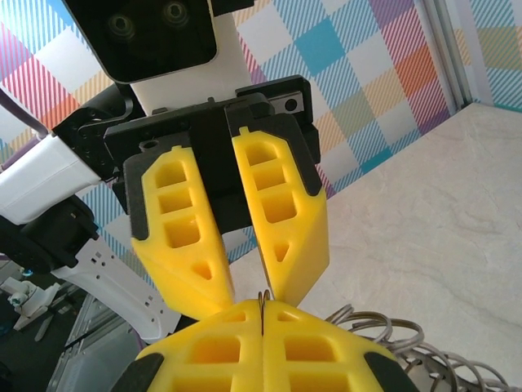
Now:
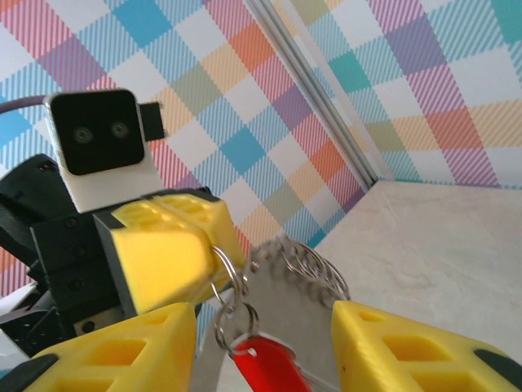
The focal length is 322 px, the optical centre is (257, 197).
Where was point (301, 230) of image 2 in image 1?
[366, 145]
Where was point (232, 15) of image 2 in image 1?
out of view
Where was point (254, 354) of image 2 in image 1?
moved
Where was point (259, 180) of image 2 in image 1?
[332, 84]
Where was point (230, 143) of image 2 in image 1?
[307, 37]
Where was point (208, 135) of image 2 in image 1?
[284, 24]
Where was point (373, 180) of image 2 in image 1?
[466, 102]
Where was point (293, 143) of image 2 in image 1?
[380, 44]
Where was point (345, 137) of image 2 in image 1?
[446, 43]
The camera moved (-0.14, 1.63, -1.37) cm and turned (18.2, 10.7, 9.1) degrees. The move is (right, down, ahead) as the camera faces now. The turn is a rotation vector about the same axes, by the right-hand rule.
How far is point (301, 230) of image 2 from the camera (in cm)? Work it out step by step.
Match in image 1: (366, 145)
Lens distortion: small
With the camera's turn undone = (366, 145) rotated by (-18.2, -10.7, -9.1) degrees = (300, 237)
Disparity in y = 237 - 230 = 7 px, too small to triangulate
Depth ≈ 86.4 cm
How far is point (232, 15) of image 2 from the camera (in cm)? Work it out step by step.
Match in image 1: out of view, so can't triangulate
Depth ≈ 73.8 cm
